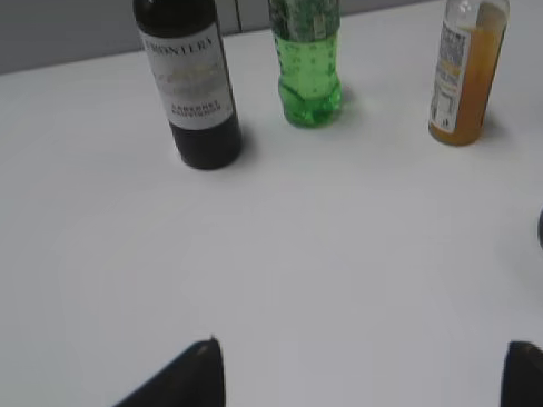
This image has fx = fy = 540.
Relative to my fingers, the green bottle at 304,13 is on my left.
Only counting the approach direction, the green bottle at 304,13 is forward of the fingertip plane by 17.2 in.
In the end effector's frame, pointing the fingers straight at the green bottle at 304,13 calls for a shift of 2.0 in to the left and 3.5 in up.
